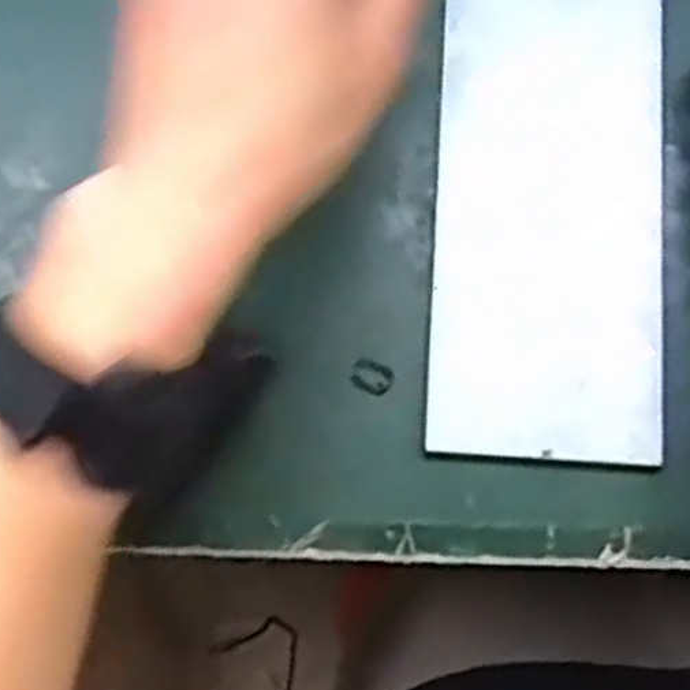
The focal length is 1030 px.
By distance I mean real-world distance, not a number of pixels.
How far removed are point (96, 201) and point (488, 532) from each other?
0.177 meters

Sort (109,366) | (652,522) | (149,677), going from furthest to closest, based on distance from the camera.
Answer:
(149,677) → (652,522) → (109,366)

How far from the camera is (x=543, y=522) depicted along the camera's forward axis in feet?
1.179

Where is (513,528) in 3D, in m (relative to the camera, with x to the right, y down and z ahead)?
(0.058, 0.063, 0.359)

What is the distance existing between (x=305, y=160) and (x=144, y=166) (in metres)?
0.043

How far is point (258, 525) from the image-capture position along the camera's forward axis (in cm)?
35.9

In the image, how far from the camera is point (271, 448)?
0.362 meters

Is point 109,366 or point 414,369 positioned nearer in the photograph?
point 109,366

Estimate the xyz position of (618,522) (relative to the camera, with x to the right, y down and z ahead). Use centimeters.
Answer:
(9.3, 6.0, 35.9)

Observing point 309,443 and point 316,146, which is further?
point 309,443

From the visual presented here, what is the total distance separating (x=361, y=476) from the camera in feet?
1.184

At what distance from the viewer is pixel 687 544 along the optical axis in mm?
356

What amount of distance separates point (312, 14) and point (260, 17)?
0.014 meters

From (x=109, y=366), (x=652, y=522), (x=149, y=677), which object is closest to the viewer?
(x=109, y=366)

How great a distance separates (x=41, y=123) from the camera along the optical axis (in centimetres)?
37.8

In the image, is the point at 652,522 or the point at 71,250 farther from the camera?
the point at 652,522

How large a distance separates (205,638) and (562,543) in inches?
29.43

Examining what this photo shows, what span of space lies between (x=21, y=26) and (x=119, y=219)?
15.7 cm

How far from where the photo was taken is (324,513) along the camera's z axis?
360 millimetres

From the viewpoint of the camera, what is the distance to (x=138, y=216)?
269 millimetres

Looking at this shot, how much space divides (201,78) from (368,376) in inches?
5.24

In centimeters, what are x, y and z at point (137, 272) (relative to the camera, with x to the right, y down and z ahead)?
(-5.4, -1.9, 26.6)

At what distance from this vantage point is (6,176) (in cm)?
37.7
